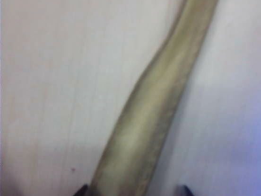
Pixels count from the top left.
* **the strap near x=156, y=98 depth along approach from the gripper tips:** 2 centimeters
